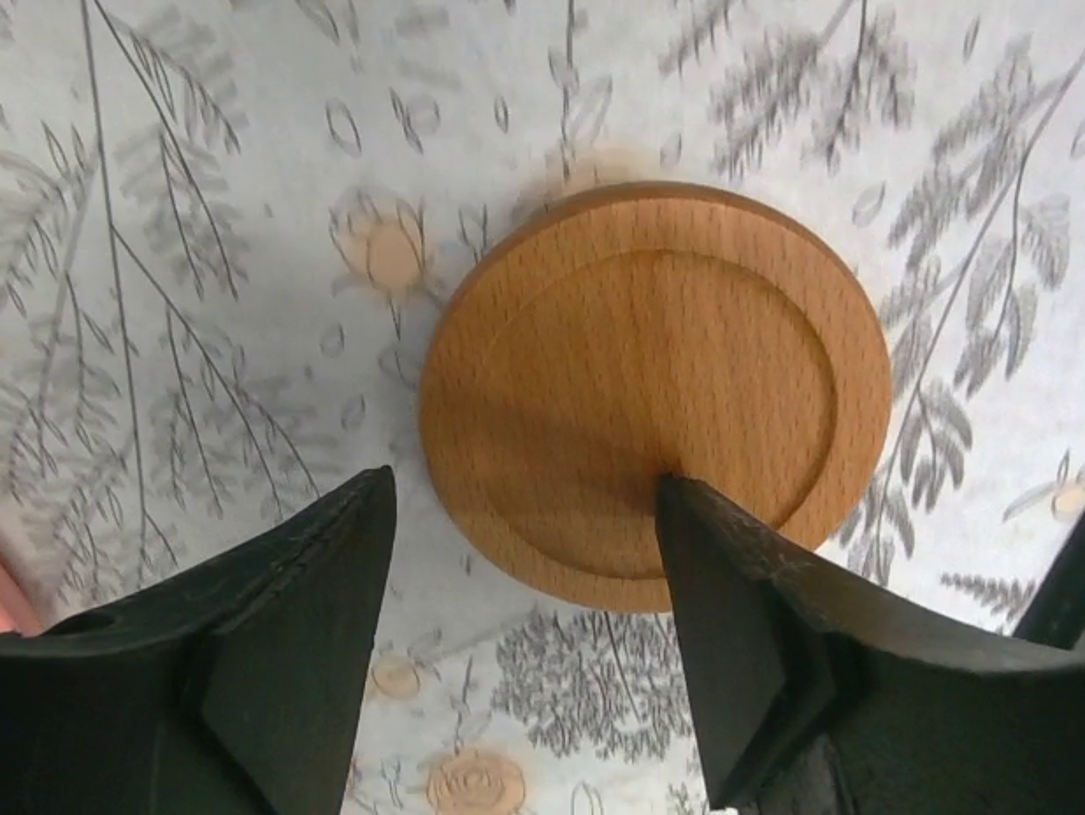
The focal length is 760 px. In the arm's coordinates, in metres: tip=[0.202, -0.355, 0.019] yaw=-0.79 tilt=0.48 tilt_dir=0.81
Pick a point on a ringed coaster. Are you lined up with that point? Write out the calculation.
Ringed coaster: pixel (661, 341)
Spot straight below the gripper: (526, 492)
Error right in the picture ≈ 0.024 m
Error up in the picture ≈ 0.033 m
Picture right, in the arm's axes = (cos(yaw), sin(yaw)) = (cos(-0.79), sin(-0.79)) = (0.704, -0.710)
Picture up, in the arm's axes = (-sin(yaw), cos(yaw)) = (0.710, 0.704)
Move = error right × picture right + error up × picture up = 0.024 × (0.704, -0.710) + 0.033 × (0.710, 0.704) = (0.040, 0.006) m
Goal = tip + move = (0.202, -0.355) + (0.040, 0.006) = (0.242, -0.349) m
Distance to move = √(0.040² + 0.006²) = 0.040 m
Lined up (within 0.02 m)? 0.040 ≥ 0.02, so no
